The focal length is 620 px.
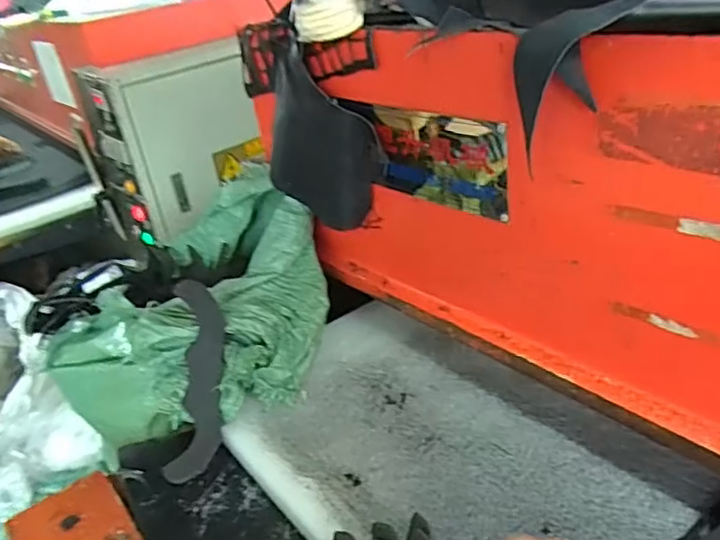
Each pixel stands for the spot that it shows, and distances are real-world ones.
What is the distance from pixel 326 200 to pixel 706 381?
493mm

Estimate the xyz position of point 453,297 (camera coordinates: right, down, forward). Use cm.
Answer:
(11.5, 3.4, 76.4)

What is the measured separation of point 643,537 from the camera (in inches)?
21.69

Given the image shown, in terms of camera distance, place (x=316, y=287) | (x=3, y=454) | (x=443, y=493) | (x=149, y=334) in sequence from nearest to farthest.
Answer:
(x=443, y=493), (x=149, y=334), (x=316, y=287), (x=3, y=454)

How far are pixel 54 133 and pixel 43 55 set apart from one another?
1.968ft

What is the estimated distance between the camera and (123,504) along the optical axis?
68.5 cm

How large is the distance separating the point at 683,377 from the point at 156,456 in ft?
1.872

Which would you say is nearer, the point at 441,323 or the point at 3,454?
the point at 441,323

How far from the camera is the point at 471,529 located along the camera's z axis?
1.912ft

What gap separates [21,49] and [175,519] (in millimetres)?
1770

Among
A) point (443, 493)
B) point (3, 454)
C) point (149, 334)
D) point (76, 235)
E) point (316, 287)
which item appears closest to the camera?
point (443, 493)

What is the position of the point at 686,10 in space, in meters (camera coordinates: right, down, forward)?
(0.214, -0.170, 0.408)

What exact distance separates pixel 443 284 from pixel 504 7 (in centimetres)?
32.2

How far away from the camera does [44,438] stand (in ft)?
4.396

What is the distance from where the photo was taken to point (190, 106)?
4.103 feet

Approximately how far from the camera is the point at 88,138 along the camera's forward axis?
1439 millimetres

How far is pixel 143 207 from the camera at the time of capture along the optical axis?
4.305 ft

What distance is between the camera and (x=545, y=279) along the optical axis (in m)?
0.630

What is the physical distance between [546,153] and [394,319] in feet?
1.328

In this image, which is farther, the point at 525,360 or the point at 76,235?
the point at 76,235

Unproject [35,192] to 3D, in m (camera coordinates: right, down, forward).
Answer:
(-0.891, -0.213, 1.710)

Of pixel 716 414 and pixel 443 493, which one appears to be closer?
pixel 716 414

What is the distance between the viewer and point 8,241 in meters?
1.563
